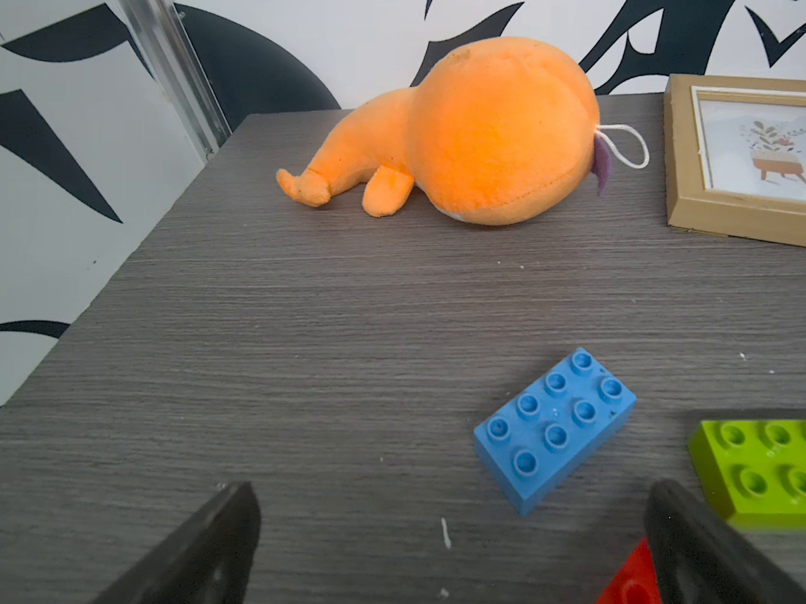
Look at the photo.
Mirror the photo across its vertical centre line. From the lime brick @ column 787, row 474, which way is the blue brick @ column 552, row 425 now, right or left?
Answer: right
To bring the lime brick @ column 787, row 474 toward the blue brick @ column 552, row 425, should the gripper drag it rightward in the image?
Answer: no
